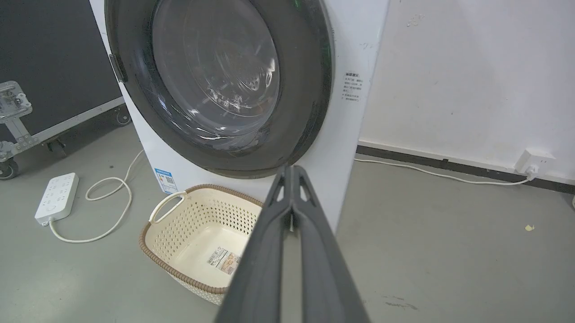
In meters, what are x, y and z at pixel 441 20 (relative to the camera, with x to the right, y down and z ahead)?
(0.506, -0.455, 0.686)

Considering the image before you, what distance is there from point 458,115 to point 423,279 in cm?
61.9

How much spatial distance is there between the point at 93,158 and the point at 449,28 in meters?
1.543

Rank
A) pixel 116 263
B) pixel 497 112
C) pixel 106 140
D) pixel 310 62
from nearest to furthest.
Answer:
pixel 310 62, pixel 116 263, pixel 497 112, pixel 106 140

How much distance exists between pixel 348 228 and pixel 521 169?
76.4 cm

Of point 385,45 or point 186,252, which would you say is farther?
point 385,45

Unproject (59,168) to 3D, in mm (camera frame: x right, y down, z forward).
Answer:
(-1031, 38, 954)

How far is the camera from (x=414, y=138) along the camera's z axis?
92.0 cm

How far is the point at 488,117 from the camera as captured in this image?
0.786m

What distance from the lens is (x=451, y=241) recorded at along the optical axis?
0.668 m

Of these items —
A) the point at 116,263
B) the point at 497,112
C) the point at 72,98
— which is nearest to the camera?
the point at 116,263

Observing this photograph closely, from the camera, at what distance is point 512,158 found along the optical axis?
2.737ft

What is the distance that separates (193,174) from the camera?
663mm

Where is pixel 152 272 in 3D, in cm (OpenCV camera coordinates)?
(-36.3, 30.5, 58.2)

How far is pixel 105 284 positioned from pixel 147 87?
0.522m

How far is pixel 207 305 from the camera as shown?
52.1 cm

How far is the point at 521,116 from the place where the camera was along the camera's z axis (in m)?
0.751

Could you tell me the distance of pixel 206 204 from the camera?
0.668 metres

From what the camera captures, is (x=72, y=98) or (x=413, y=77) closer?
(x=413, y=77)

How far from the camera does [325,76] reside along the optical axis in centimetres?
33.1

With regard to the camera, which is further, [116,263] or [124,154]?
[124,154]

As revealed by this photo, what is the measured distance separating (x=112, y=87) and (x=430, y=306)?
1585 mm

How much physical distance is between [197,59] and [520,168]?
1.211 metres
